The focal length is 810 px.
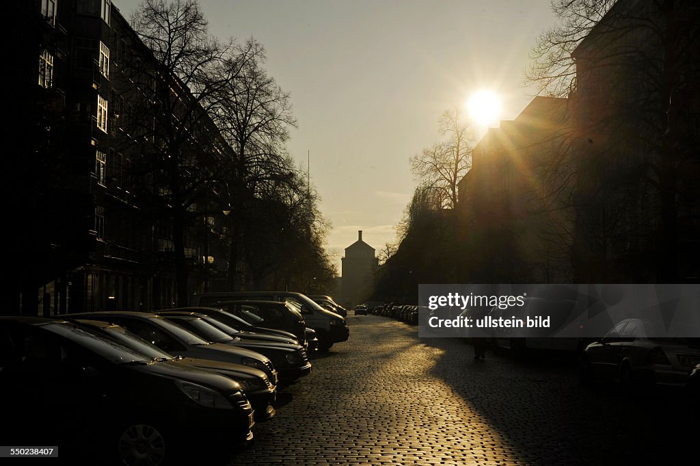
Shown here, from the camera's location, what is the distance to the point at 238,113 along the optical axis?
111 feet

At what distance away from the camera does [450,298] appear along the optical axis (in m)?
61.9

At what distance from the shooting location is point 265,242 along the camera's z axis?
140 feet

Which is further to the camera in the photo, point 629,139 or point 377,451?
point 629,139

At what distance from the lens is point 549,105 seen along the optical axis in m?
23.9

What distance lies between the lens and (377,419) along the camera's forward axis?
1192 centimetres

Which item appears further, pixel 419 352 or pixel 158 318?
pixel 419 352

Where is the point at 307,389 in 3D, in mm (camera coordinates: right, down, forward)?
(-849, 3096, 16062)

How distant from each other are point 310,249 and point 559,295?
124 ft

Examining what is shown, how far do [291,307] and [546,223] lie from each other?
28268 mm

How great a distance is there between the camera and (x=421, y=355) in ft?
88.6

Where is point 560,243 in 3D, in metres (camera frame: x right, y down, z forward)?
(11.31, 0.59, 43.38)

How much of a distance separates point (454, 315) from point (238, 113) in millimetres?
24992

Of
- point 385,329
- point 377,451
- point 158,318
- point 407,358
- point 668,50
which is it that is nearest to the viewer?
point 377,451

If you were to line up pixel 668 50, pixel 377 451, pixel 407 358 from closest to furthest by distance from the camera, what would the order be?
pixel 377 451, pixel 668 50, pixel 407 358

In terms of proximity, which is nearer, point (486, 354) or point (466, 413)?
point (466, 413)

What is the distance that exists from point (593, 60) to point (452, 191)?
33288mm

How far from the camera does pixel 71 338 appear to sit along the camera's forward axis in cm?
819

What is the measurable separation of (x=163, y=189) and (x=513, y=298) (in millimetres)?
16951

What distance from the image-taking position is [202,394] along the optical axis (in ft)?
27.4

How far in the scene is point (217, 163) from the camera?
33844 millimetres

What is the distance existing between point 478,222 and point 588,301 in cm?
3943

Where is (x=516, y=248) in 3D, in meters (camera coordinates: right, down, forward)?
(12.54, 1.13, 60.91)
